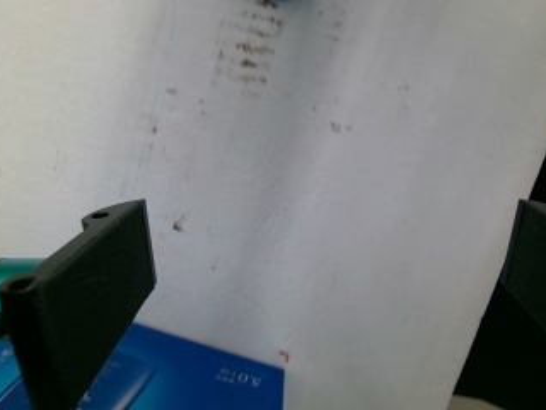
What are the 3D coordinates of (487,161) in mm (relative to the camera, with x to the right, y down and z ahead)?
(167, -34, 278)

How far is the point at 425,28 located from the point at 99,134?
10.14 inches

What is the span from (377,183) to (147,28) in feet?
0.681

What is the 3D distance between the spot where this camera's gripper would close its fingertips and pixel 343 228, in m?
0.181

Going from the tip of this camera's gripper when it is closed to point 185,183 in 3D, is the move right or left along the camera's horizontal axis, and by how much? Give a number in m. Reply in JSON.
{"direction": "left", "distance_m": 0.084}

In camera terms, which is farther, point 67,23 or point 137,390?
point 67,23

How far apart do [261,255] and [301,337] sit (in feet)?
0.248

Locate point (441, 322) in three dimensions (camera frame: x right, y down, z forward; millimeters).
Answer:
(138, 96, 295)

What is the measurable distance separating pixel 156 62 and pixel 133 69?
0.017 m

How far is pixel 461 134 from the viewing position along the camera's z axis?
10.87 inches

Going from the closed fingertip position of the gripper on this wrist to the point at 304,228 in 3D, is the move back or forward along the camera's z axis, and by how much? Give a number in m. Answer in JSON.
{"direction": "forward", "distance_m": 0.178}

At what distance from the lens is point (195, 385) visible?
0.252m

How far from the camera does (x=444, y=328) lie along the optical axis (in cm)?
29.6

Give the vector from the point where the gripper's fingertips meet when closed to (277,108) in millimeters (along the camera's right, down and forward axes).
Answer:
(-13, -80, 167)

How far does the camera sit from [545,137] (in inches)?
10.76

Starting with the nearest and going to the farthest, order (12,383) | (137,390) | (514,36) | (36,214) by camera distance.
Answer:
(12,383), (137,390), (514,36), (36,214)

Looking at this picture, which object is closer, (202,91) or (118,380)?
(118,380)

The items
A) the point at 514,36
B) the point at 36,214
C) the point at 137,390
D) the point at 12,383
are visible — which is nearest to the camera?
the point at 12,383

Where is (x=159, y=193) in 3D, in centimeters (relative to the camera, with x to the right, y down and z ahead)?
(-8.7, -0.9, 29.2)

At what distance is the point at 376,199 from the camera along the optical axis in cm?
28.5

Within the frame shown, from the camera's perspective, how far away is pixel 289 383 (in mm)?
307

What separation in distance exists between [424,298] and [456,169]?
106 mm

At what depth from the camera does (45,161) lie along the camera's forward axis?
0.294 metres

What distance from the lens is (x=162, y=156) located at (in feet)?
0.947

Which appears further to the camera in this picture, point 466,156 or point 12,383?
point 466,156

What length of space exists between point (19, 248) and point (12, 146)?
0.080m

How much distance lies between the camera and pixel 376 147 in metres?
0.280
